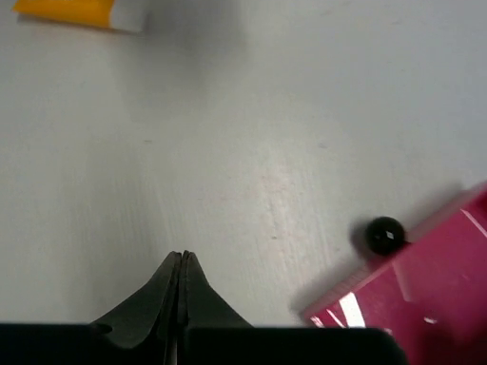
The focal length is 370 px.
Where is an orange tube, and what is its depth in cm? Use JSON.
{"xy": [79, 5], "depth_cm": 31.8}
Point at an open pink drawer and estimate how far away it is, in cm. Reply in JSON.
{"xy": [426, 310], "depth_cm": 29.8}
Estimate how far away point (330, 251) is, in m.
0.312
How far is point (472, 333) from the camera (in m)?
0.291
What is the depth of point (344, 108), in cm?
31.9
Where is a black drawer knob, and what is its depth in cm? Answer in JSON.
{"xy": [385, 235], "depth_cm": 28.0}
